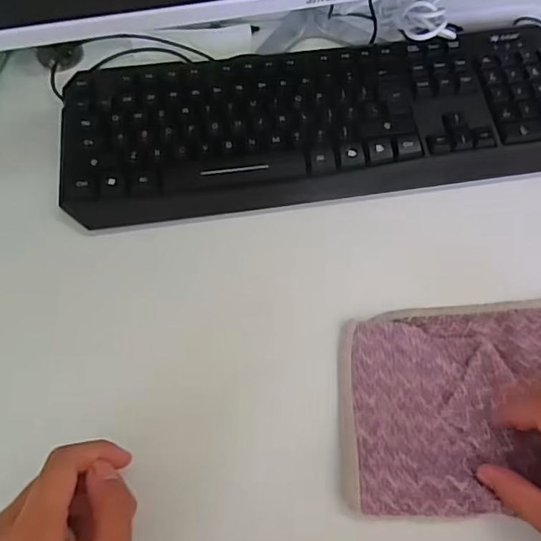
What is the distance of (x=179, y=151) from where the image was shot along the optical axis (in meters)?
0.43

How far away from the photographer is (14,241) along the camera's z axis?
2.015 feet

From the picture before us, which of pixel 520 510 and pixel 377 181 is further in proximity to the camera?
pixel 377 181

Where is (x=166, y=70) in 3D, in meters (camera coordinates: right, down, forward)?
(-0.090, -0.174, 0.459)

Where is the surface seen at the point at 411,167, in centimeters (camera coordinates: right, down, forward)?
(11.5, -8.4, 41.4)

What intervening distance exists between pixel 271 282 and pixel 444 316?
0.14 metres

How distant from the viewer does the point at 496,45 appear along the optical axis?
1.474 ft

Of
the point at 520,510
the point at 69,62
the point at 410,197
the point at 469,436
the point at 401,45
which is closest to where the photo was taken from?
the point at 520,510

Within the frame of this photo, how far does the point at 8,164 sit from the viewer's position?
1.927 feet

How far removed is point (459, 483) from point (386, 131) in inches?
10.55

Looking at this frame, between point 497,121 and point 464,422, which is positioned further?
point 497,121

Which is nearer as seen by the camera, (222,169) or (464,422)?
(464,422)

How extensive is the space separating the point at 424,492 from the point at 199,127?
31.6 centimetres

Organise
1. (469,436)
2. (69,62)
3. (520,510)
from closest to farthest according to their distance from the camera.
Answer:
(520,510)
(469,436)
(69,62)

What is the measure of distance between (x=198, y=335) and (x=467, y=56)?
1.095ft

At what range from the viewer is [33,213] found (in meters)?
0.61

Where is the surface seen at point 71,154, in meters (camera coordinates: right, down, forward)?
(-0.160, -0.094, 0.438)

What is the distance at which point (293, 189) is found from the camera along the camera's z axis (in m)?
0.42

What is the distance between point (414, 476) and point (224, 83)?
0.34 m

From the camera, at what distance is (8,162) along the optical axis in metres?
0.59

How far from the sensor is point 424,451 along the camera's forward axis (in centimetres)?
32.3

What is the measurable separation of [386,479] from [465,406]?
0.07 m

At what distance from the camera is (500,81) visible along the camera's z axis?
0.43 metres
